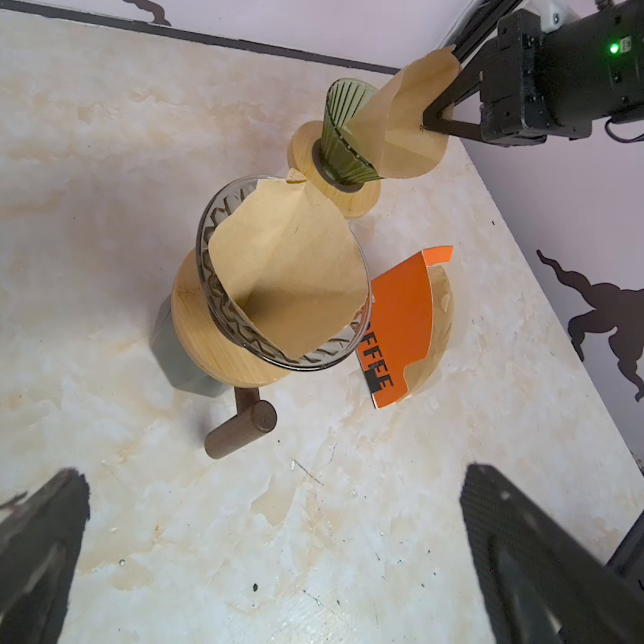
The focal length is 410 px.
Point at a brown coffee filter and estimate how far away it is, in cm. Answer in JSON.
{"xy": [284, 251], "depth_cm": 26.1}
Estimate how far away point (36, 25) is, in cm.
41.4
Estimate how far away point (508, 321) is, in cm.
57.8
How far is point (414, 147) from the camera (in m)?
0.348
